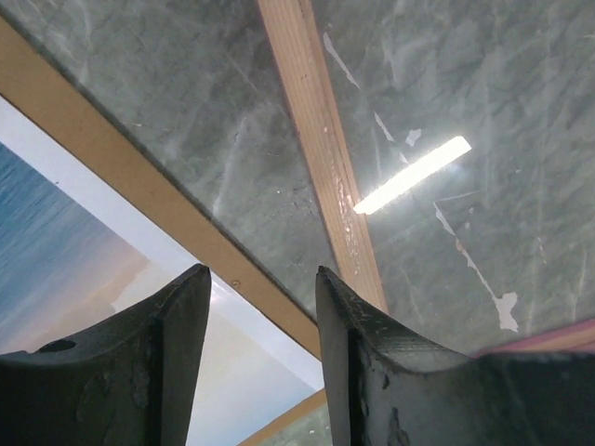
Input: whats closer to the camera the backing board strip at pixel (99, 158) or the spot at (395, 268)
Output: It's the backing board strip at pixel (99, 158).
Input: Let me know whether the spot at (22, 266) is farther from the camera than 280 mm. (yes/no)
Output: No
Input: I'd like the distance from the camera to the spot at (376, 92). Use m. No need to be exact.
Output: I'd estimate 0.18 m.
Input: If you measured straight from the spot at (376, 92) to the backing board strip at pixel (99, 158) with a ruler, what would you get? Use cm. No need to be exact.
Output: Estimated: 13 cm.
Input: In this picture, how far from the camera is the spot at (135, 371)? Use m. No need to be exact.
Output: It's roughly 0.07 m from the lens.
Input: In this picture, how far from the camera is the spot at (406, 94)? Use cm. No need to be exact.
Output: It's roughly 18 cm from the lens.
